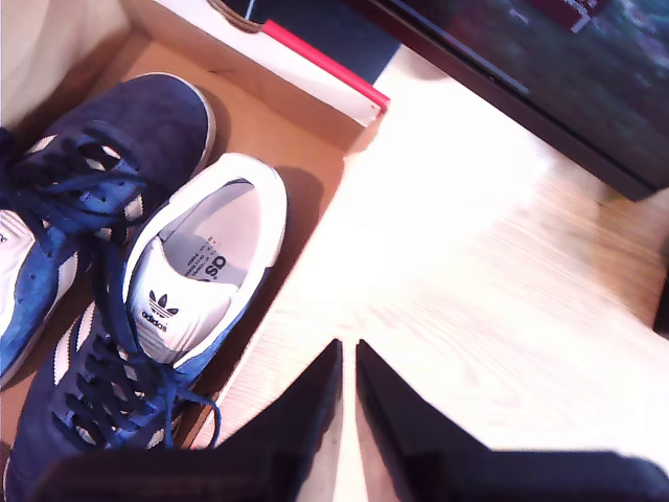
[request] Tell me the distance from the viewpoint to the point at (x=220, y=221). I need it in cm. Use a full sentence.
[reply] From the viewpoint of this photo, the point at (x=220, y=221) is 30.6 cm away.
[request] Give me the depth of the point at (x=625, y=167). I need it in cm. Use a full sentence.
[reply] The z-distance from the camera to the point at (x=625, y=167) is 28.0 cm.
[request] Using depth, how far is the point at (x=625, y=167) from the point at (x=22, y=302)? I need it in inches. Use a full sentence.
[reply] The segment joining the point at (x=625, y=167) and the point at (x=22, y=302) has a length of 14.6 in.
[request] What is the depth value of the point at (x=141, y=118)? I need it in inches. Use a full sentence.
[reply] Measured from the camera, the point at (x=141, y=118) is 12.3 in away.
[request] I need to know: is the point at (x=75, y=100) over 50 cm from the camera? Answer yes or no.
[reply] no
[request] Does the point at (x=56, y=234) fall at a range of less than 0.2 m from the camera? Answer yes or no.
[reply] no
